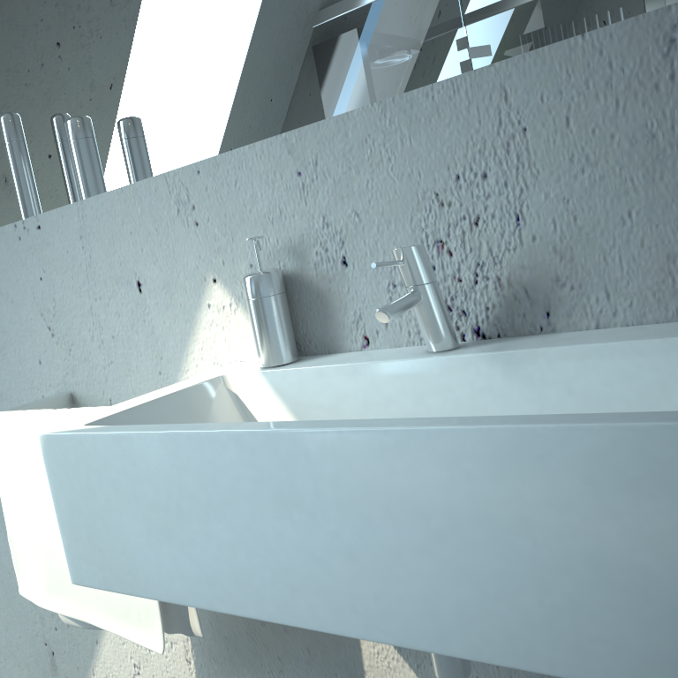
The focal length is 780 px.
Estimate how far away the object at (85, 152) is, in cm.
151.0
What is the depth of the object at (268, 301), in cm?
117.7
